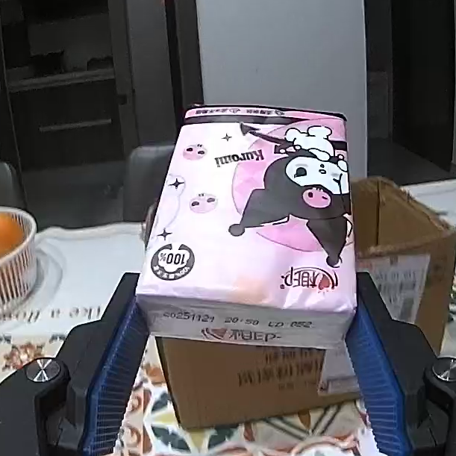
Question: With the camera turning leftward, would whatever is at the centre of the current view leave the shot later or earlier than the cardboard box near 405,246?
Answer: Later.

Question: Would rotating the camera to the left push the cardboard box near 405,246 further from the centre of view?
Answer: Yes.

